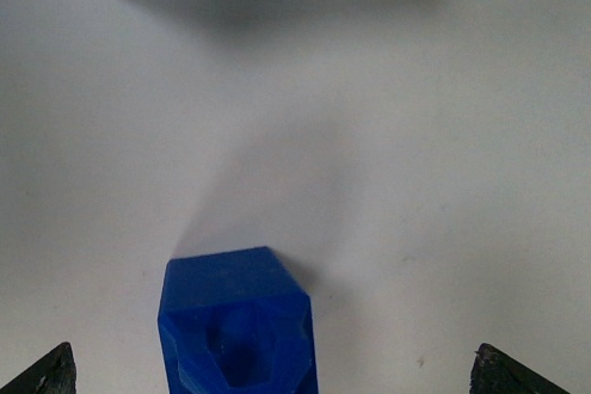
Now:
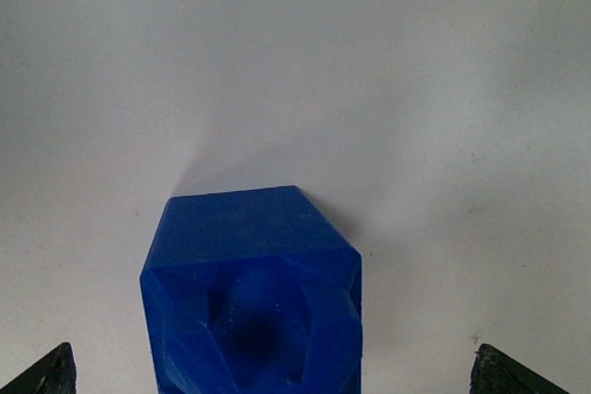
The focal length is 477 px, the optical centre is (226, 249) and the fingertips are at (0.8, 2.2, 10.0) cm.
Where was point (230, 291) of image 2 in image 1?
[221, 327]
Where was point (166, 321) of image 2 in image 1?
[178, 347]
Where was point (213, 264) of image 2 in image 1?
[207, 308]
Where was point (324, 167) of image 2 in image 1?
[288, 231]
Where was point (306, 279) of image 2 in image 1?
[273, 316]
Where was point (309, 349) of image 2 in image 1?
[273, 359]
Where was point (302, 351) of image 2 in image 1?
[270, 360]
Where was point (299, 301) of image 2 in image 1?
[267, 330]
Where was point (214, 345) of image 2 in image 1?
[212, 360]
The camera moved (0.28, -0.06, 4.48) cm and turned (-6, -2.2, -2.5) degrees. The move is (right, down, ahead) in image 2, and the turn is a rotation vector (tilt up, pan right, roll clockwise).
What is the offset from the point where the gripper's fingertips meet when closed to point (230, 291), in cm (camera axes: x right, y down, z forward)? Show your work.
In image 1: (221, 327)
Lens distortion: small, but the shift is too small to rely on once the turn is undone
Depth by eye ≈ 9.7 cm
Right of the camera = (x − centre x) × depth / focal length = (230 − 226) × 9.7 / 477 = 0.1 cm
Down from the camera = (y − centre y) × depth / focal length = (291 − 249) × 9.7 / 477 = 0.9 cm
Offset = (right, down, depth) − fingertips = (0.1, 0.9, 9.7) − (0.8, 2.2, 10.0) = (-0.7, -1.3, -0.3) cm
Is that point where the fingertips would close? maybe
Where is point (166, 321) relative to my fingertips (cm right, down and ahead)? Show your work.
In image 1: (178, 347)
Lens distortion: small
Corrected for the turn = (178, 347) rotated by (6, 2.2, 2.5) degrees = (194, 294)
Parallax in x = 194 − 166 = 28 px
Pixels from centre = 194 − 226 = -32 px
Depth = (focal length × move right − pixels from centre × move ahead) / parallax = (477 × 0.28 − (-32) × 4.48) / 28 = (133.56 − (-143.36)) / 28 = 276.92 / 28 = 9.9 cm
Right of the camera = (x − centre x) × depth / focal length = (166 − 226) × 9.9 / 477 = -1.2 cm
Down from the camera = (y − centre y) × depth / focal length = (321 − 249) × 9.9 / 477 = 1.5 cm
Offset = (right, down, depth) − fingertips = (-1.2, 1.5, 9.9) − (0.8, 2.2, 10.0) = (-2.0, -0.7, -0.1) cm
Is that point where the fingertips would close? maybe
